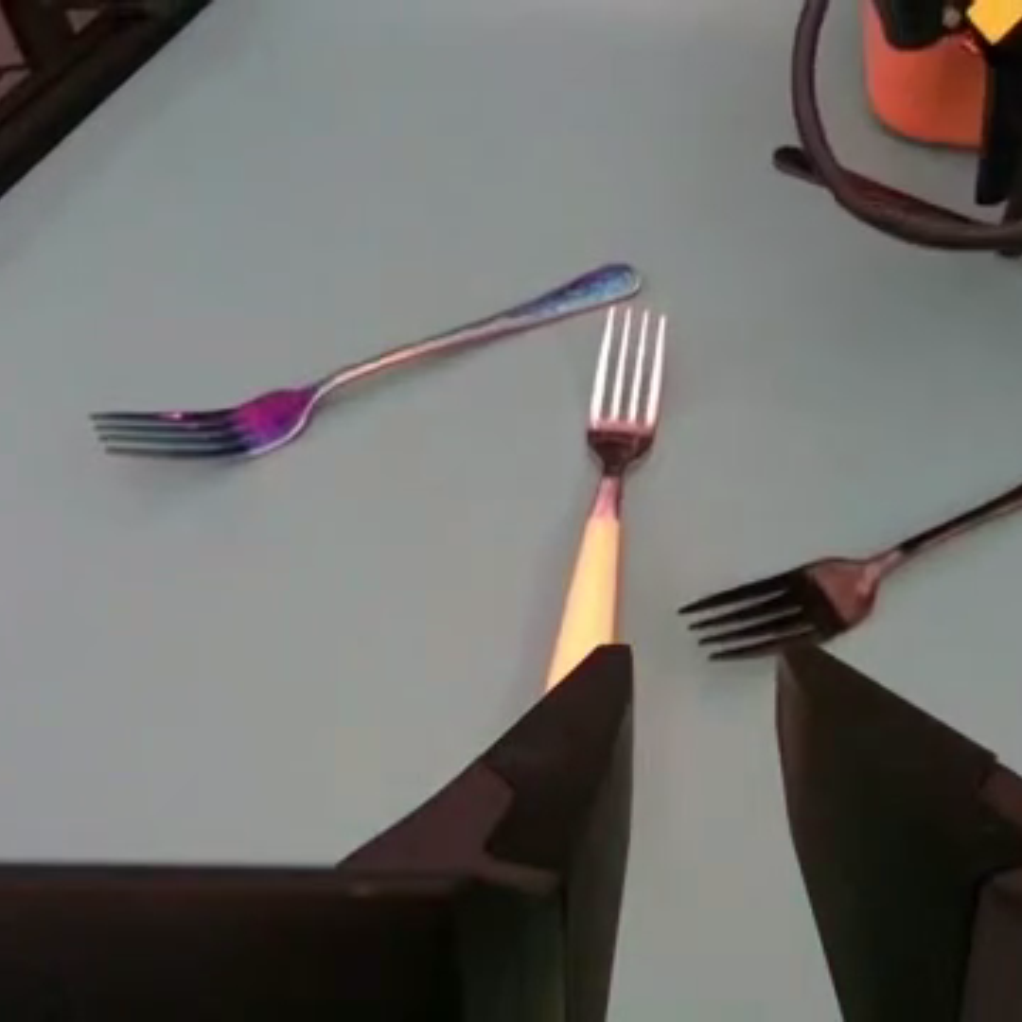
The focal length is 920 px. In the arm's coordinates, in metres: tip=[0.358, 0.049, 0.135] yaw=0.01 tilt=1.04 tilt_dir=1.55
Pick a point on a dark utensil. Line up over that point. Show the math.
Dark utensil: pixel (793, 608)
Going straight down, the gripper lands at: (628, 977)
Gap right in the image ≈ 0.051 m
Gap up in the image ≈ 0.102 m
Image right, in the arm's axes = (cos(yaw), sin(yaw)) = (cos(0.01), sin(0.01)) = (1.000, 0.010)
Image up, in the arm's axes = (-sin(yaw), cos(yaw)) = (-0.010, 1.000)
Move = gap right · image right + gap up · image up = 0.051 · (1.000, 0.010) + 0.102 · (-0.010, 1.000) = (0.050, 0.103) m
New position = tip + move = (0.358, 0.049) + (0.050, 0.103) = (0.408, 0.152) m
Distance to move = √(0.050² + 0.103²) = 0.114 m
Lined up before moving (within 0.02 m)? 0.114 ≥ 0.02, so no
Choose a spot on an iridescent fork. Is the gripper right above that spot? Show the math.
Iridescent fork: pixel (239, 430)
Going straight down, the gripper lands at: (628, 977)
Gap right in the image ≈ -0.131 m
Gap up in the image ≈ 0.164 m
Image right, in the arm's axes = (cos(yaw), sin(yaw)) = (cos(0.01), sin(0.01)) = (1.000, 0.010)
Image up, in the arm's axes = (-sin(yaw), cos(yaw)) = (-0.010, 1.000)
Move = gap right · image right + gap up · image up = -0.131 · (1.000, 0.010) + 0.164 · (-0.010, 1.000) = (-0.133, 0.163) m
New position = tip + move = (0.358, 0.049) + (-0.133, 0.163) = (0.225, 0.212) m
Distance to move = √((-0.133)² + 0.163²) = 0.210 m
Lined up (within 0.02 m)? 0.210 ≥ 0.02, so no
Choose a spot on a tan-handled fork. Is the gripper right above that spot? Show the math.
Tan-handled fork: pixel (628, 367)
Going straight down, the gripper lands at: (628, 977)
Gap right in the image ≈ 0.001 m
Gap up in the image ≈ 0.207 m
Image right, in the arm's axes = (cos(yaw), sin(yaw)) = (cos(0.01), sin(0.01)) = (1.000, 0.010)
Image up, in the arm's axes = (-sin(yaw), cos(yaw)) = (-0.010, 1.000)
Move = gap right · image right + gap up · image up = 0.001 · (1.000, 0.010) + 0.207 · (-0.010, 1.000) = (-0.001, 0.207) m
New position = tip + move = (0.358, 0.049) + (-0.001, 0.207) = (0.357, 0.256) m
Distance to move = √((-0.001)² + 0.207²) = 0.207 m
Lined up (within 0.02 m)? 0.207 ≥ 0.02, so no
